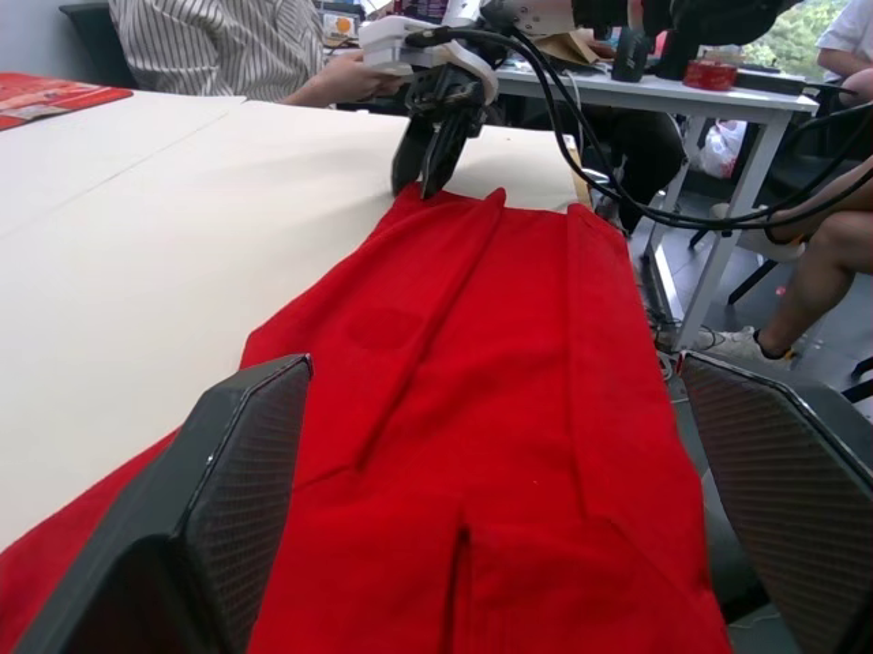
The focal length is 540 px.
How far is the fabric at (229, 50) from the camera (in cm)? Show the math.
Physical size ≈ 32.9 cm
Opposite edges: (124, 50), (321, 50)
Apparent size = 321 - 124 = 197 px
Depth = focal length × physical size / apparent size = 540 × 32.9 / 197 = 90.2 cm
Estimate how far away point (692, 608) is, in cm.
15.4
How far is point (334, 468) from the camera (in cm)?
20.1
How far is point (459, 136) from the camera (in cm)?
40.7
